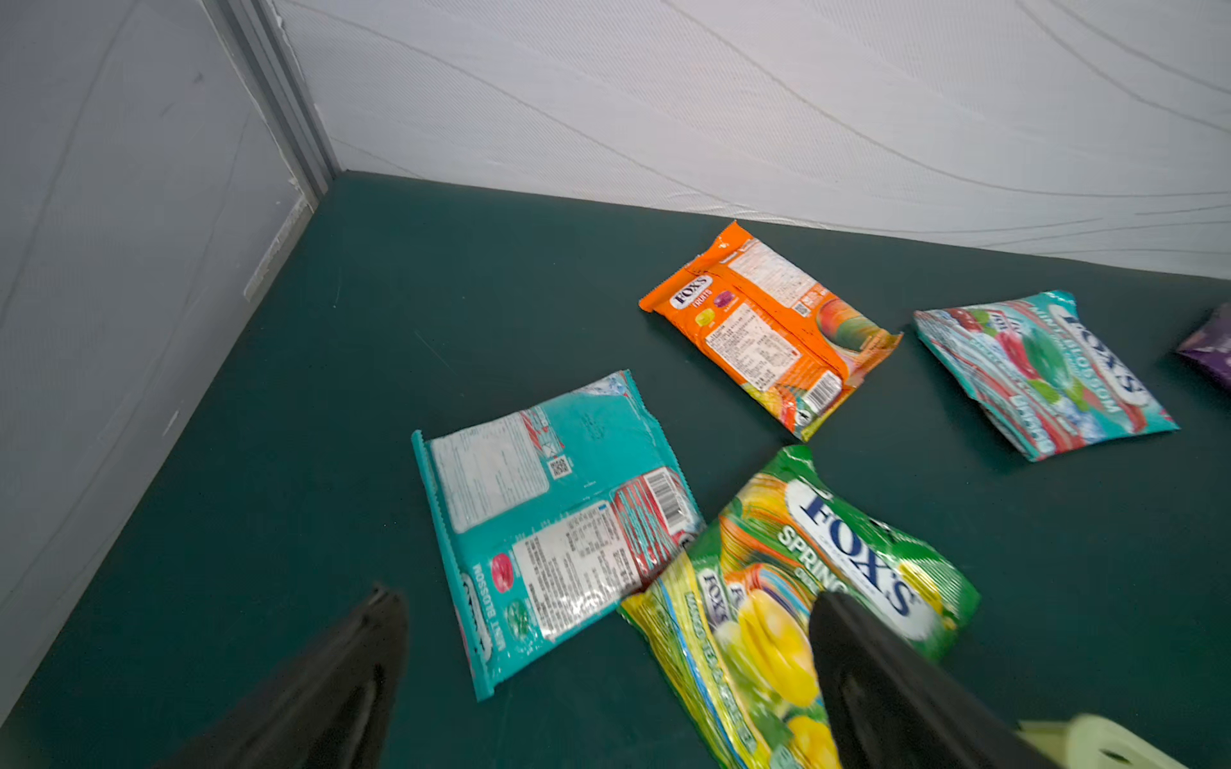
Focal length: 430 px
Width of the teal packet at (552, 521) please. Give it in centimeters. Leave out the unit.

14.6

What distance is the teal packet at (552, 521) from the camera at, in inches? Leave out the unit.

9.6

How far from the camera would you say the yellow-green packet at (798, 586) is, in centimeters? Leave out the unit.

23.9

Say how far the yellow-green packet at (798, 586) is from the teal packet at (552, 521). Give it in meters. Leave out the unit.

0.141

